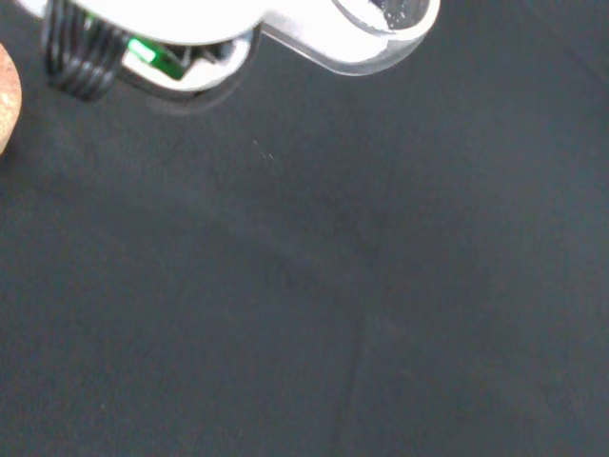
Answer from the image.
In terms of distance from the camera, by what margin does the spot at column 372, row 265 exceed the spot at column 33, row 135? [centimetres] about 11.0 centimetres
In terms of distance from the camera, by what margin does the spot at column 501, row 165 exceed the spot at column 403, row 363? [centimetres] about 13.8 centimetres
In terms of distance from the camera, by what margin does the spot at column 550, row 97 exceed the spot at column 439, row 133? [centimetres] about 13.0 centimetres
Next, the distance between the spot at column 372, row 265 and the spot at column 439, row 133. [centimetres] about 15.2 centimetres
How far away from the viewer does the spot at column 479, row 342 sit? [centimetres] about 44.4 centimetres
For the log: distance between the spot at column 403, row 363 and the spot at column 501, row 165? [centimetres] about 23.1 centimetres
